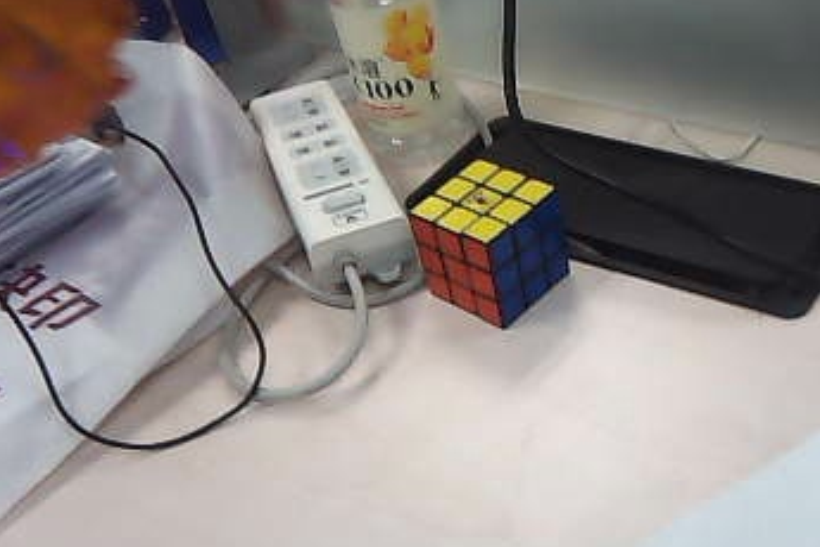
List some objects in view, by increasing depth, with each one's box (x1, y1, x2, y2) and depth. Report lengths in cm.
1. rubik's cube: [409, 159, 568, 328], 54.2 cm
2. white power strip: [250, 81, 416, 290], 60.0 cm

